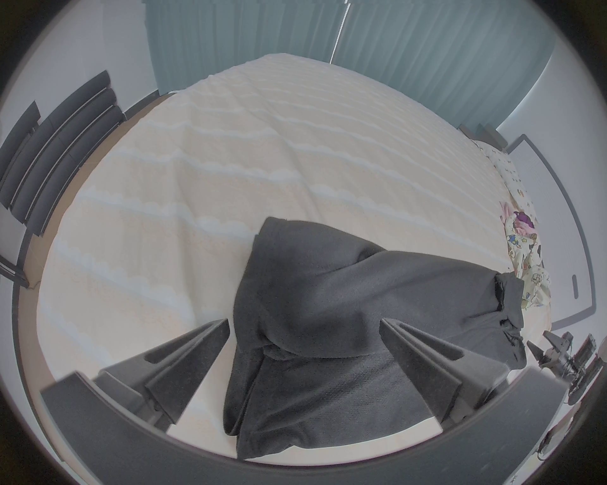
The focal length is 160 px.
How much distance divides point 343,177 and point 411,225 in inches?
4.24

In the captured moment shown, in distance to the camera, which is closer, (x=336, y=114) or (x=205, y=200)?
(x=205, y=200)

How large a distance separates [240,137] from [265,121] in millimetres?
60

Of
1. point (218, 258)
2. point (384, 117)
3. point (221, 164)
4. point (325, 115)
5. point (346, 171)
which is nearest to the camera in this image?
point (218, 258)

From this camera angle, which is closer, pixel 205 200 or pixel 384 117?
pixel 205 200

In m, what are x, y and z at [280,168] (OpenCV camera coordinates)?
(-0.025, -0.085, 0.178)

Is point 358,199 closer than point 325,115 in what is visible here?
Yes

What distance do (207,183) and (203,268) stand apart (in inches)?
3.59

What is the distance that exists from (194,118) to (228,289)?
0.907 feet

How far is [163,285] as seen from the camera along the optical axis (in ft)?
0.349

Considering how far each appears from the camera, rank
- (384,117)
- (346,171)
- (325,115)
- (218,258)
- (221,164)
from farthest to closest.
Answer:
(384,117), (325,115), (346,171), (221,164), (218,258)

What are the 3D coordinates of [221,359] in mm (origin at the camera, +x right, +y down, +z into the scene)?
(-58, 84, 95)

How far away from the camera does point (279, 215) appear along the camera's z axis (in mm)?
153

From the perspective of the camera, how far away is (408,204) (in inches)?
8.04

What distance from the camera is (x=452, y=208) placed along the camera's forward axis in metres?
0.238

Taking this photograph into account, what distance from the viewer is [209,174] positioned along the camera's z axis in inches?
6.20

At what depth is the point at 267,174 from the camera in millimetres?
171

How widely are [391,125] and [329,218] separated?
365 mm

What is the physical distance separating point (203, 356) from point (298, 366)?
6.5 centimetres

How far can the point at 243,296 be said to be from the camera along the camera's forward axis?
0.370 feet

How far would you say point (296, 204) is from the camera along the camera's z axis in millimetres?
162

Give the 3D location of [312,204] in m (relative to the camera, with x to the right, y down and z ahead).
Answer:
(0.010, -0.039, 0.165)

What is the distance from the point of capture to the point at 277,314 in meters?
0.108
